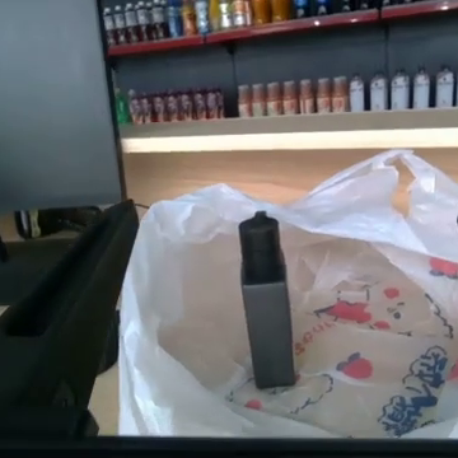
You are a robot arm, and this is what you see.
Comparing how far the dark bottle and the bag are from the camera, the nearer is the dark bottle.
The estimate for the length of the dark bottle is 6 in.
